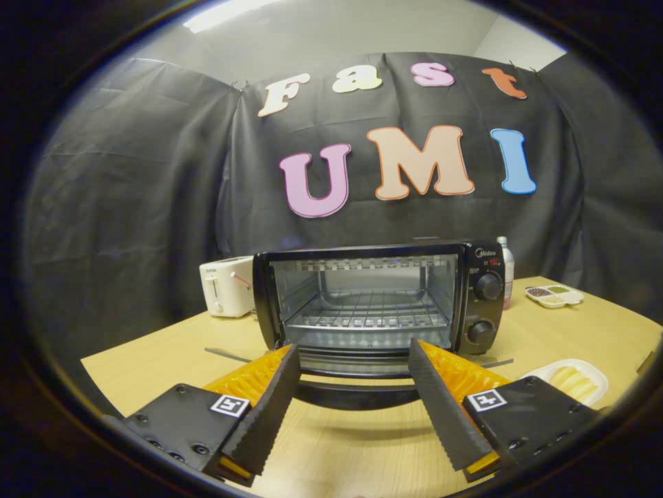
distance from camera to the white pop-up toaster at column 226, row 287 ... 50.6 cm.
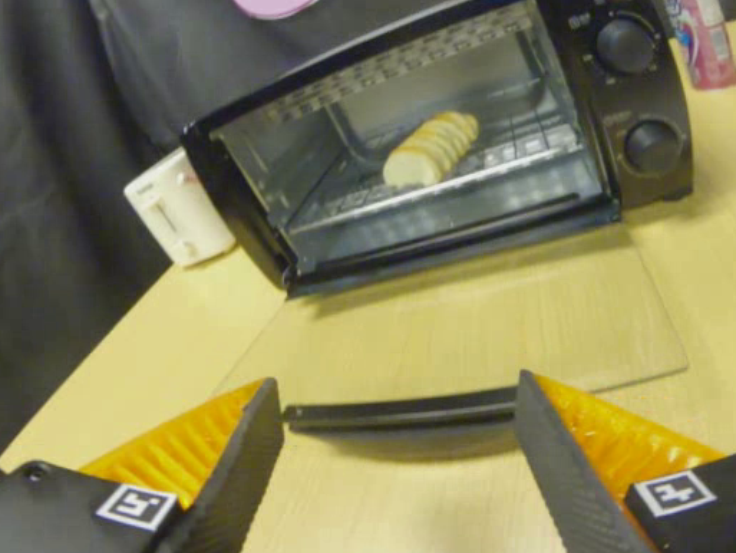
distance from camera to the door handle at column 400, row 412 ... 21.5 cm.
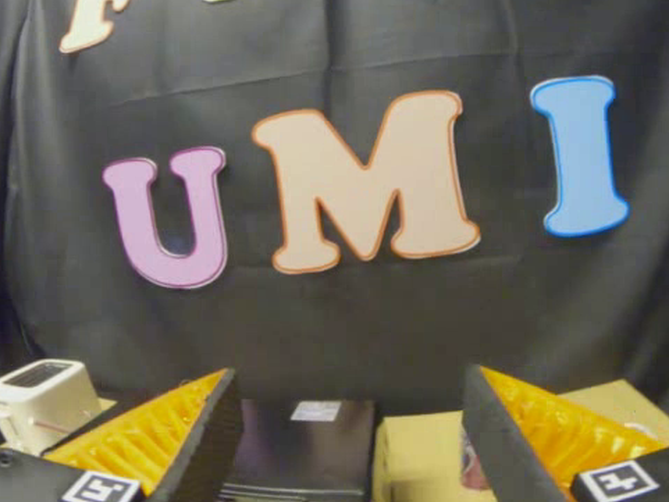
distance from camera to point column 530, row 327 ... 74.0 cm.
